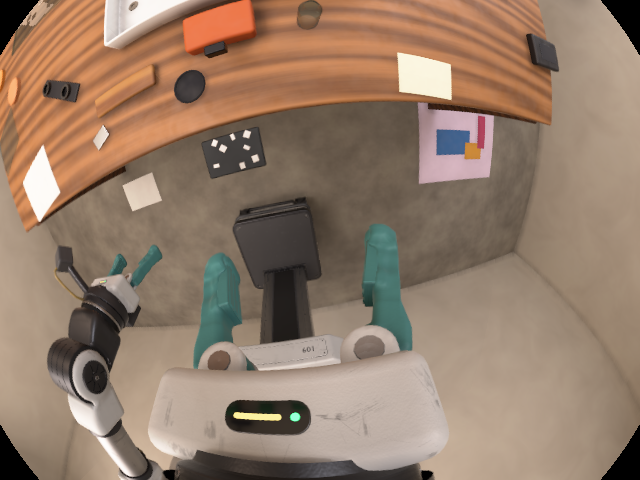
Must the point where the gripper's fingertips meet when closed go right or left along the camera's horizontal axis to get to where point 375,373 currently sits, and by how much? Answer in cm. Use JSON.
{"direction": "right", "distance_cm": 2.4}

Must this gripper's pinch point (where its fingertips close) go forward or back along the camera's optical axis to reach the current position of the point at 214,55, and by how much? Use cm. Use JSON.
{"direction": "forward", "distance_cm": 11.9}

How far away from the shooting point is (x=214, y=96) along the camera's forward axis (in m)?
0.33

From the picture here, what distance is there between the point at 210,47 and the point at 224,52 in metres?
0.03

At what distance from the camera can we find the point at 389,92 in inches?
14.34

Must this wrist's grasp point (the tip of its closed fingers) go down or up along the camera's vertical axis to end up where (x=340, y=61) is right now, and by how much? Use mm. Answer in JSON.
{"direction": "up", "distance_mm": 344}

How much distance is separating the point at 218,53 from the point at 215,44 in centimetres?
1.8

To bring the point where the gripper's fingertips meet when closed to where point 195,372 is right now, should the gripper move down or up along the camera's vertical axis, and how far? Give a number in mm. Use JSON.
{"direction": "down", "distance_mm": 28}

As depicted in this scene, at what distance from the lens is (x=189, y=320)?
5.476 ft

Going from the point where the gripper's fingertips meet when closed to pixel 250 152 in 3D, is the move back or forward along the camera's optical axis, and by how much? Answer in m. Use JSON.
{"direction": "forward", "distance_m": 0.266}

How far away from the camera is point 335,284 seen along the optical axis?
5.402 ft

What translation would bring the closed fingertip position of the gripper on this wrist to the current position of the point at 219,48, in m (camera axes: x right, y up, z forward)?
(-0.143, 0.303, 0.105)

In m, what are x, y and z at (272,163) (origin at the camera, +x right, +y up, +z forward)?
(-0.257, 0.413, 1.136)

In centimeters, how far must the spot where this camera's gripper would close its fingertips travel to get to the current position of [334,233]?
130.0

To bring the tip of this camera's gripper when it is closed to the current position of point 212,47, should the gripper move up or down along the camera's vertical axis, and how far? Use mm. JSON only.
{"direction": "up", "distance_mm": 306}

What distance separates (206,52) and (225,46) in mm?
31

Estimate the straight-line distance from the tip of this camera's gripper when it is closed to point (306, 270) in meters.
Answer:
1.11

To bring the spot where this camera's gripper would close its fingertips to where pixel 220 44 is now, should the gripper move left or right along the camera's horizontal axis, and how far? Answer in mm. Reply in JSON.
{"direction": "left", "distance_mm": 141}

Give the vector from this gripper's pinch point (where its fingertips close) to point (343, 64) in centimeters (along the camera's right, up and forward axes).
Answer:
(5.7, 33.9, 20.5)

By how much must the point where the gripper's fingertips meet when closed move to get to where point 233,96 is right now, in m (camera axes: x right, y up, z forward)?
(-0.149, 0.275, 0.211)
